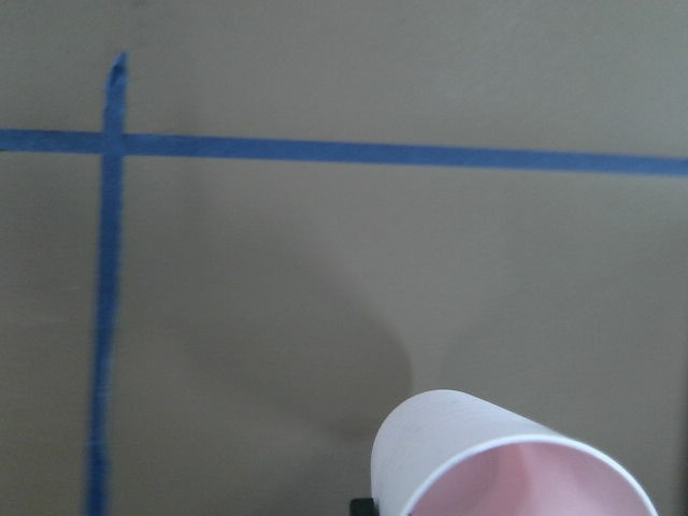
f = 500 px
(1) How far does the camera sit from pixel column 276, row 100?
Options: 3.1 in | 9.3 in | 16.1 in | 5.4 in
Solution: 9.3 in
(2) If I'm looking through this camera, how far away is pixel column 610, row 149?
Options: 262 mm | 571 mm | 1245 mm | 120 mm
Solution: 262 mm
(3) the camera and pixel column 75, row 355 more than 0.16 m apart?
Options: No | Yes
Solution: Yes
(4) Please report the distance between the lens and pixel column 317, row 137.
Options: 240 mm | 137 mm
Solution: 240 mm
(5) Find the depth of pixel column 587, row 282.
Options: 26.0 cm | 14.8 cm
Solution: 26.0 cm
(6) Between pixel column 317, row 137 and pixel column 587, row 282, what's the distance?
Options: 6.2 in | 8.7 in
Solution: 6.2 in
